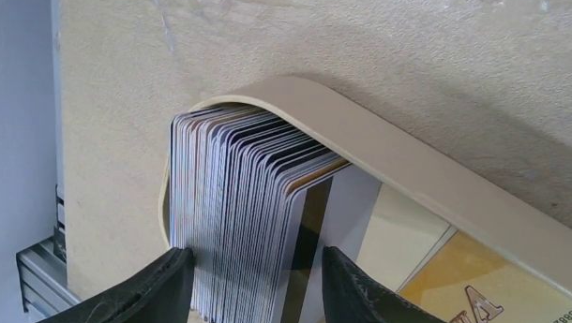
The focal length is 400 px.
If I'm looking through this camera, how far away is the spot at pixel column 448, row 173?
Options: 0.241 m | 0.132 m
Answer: 0.132 m
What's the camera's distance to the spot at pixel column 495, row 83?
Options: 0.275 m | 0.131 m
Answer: 0.131 m
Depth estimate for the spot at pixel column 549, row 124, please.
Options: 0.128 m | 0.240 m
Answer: 0.128 m
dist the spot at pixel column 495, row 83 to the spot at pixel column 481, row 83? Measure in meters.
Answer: 0.004 m
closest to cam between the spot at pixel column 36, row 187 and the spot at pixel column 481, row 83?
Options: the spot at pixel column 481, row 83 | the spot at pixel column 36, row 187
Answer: the spot at pixel column 481, row 83
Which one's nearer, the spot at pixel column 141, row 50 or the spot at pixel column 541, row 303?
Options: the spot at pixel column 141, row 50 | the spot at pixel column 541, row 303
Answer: the spot at pixel column 541, row 303
